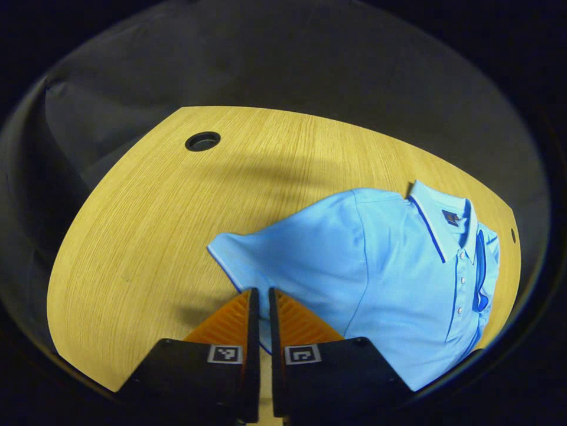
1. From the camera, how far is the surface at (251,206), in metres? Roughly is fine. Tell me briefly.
0.18 m from the camera.
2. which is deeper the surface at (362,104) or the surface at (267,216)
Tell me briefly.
Probably the surface at (362,104).
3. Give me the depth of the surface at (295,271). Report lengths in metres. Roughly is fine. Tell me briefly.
About 0.15 m from the camera.
